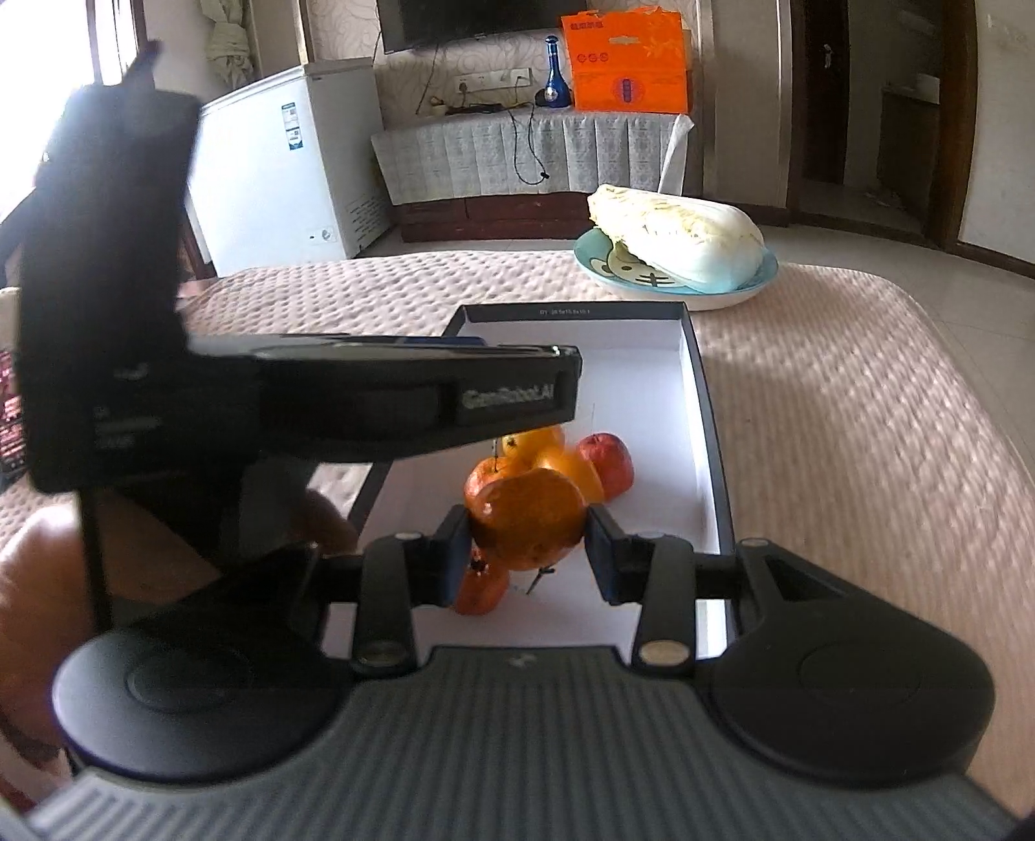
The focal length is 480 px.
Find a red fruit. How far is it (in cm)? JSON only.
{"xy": [612, 459], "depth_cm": 23.8}
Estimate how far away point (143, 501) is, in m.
0.074
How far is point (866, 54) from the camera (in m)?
1.873
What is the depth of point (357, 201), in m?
1.792
